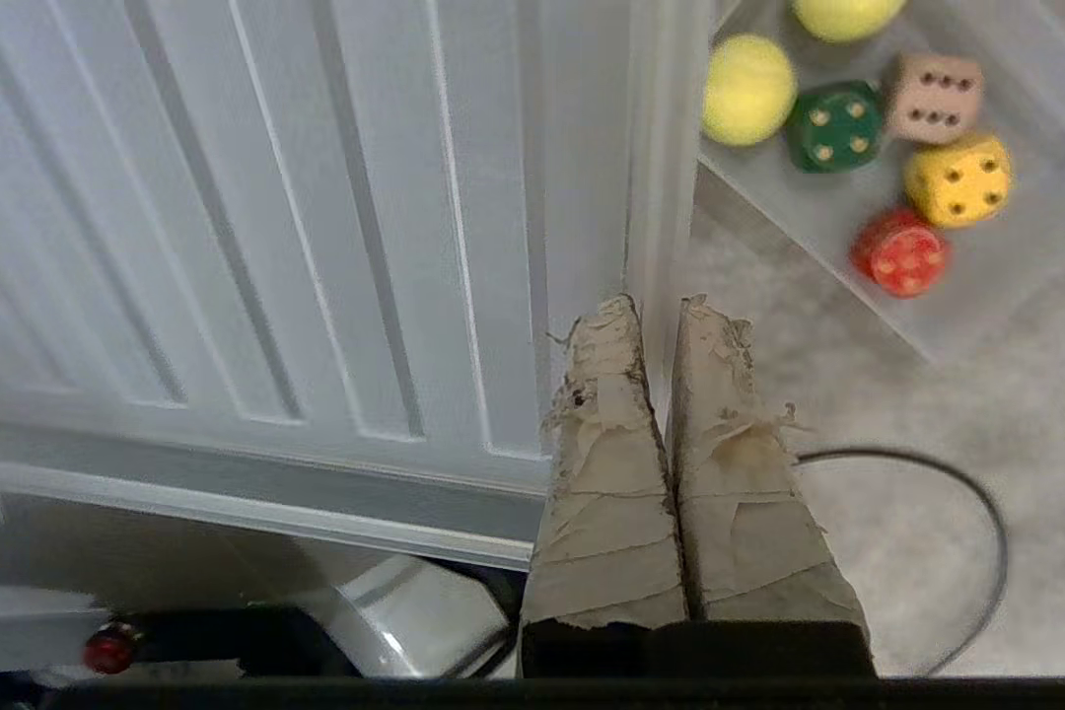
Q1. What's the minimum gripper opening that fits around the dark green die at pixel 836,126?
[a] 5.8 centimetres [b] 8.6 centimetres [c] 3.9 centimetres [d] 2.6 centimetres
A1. [a] 5.8 centimetres

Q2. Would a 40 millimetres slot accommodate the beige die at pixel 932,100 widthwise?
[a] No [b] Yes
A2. [a] No

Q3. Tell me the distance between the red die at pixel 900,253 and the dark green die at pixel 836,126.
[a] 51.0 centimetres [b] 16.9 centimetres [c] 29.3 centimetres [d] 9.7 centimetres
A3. [d] 9.7 centimetres

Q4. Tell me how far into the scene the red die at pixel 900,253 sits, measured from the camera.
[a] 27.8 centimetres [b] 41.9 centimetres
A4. [b] 41.9 centimetres

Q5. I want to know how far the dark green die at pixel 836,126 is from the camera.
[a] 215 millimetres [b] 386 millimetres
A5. [b] 386 millimetres

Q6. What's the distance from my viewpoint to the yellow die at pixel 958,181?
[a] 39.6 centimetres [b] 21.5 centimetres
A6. [a] 39.6 centimetres

